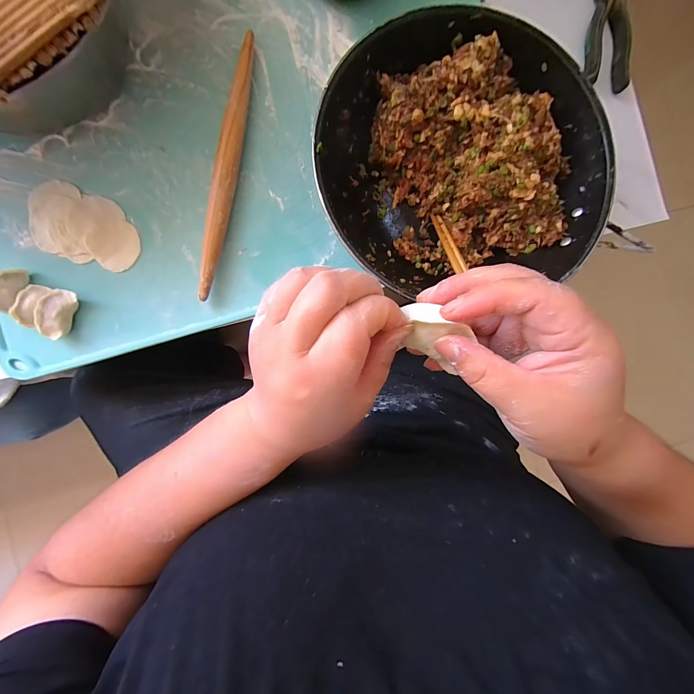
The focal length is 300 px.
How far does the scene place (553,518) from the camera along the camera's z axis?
17.7 centimetres

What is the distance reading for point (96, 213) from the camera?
1.153 ft

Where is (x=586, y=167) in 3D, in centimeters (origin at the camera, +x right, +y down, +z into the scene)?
(27.0, -20.3, 33.5)

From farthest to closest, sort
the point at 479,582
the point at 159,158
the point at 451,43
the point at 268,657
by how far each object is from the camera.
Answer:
the point at 159,158 > the point at 451,43 > the point at 479,582 > the point at 268,657

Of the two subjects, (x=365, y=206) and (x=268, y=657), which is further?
(x=365, y=206)

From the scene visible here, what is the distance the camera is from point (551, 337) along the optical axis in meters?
0.13

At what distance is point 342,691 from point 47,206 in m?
0.52

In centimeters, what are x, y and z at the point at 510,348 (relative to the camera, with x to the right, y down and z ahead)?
(9.3, 0.1, 16.9)

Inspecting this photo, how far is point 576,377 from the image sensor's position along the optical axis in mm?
133

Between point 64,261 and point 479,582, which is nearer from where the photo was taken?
point 479,582

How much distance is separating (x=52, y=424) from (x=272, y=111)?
67.5 centimetres

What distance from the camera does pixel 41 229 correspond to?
0.35 metres

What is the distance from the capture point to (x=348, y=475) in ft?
0.68

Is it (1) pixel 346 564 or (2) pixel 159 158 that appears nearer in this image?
(1) pixel 346 564

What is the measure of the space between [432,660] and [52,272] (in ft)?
1.65

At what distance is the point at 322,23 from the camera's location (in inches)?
15.04

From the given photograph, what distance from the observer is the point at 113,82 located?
0.34m

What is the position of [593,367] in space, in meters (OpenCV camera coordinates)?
(0.108, 0.009, 0.130)

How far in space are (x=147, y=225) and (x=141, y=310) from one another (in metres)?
0.10

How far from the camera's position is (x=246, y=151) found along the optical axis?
36.6 centimetres

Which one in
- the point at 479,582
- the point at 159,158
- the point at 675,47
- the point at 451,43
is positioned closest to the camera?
the point at 479,582

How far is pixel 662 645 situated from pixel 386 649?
125mm

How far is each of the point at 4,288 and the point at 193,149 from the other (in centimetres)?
26.3
